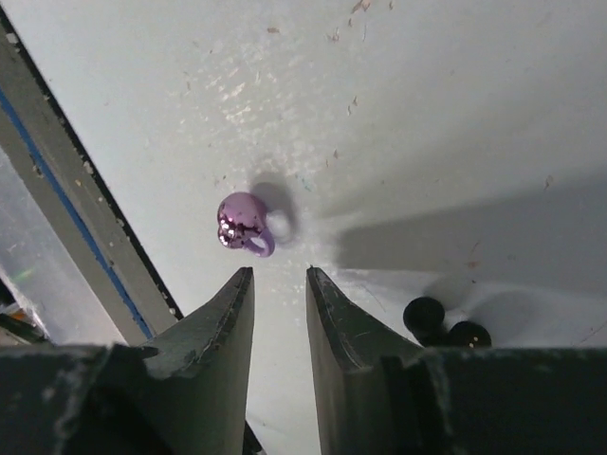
How far away from the viewer does point x=344, y=27 sit? A rough figure will do. Answer: 10 cm.
Tell me how far into the scene point x=336, y=273 sits, measured from the camera. A rough figure will do. Answer: 15 cm.
So how far away from us is point x=52, y=188 in this picture? A rough figure will do. Answer: 27 cm.
What's the depth of point x=241, y=102 in this frame? A rough figure will do. Answer: 14 cm.
Which has the larger distance to the camera, point x=278, y=389 or point x=370, y=106? Answer: Point x=278, y=389.
I'm wondering how far point x=370, y=106 is from point x=52, y=188. A rough figure will do. Answer: 25 cm.
From the camera's point of view, is point x=456, y=227 more than 5.3 cm away? Return a boolean. Answer: True
